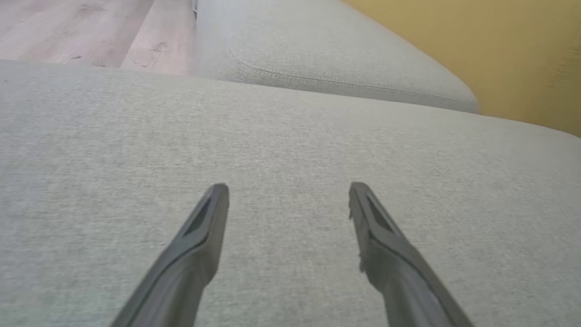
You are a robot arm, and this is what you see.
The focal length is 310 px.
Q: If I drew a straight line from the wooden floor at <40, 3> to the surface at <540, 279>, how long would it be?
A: 2.029m.
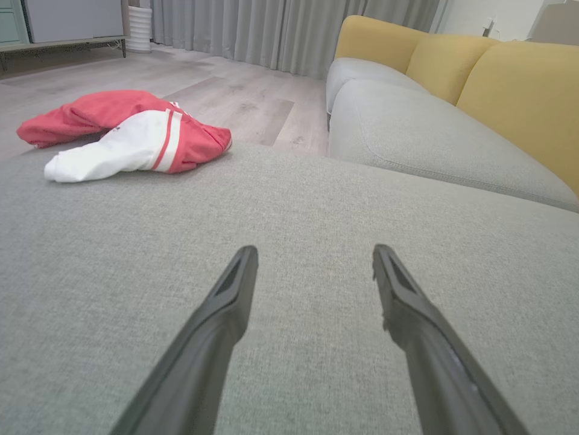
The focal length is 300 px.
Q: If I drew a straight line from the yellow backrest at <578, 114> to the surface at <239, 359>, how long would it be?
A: 1.054m.
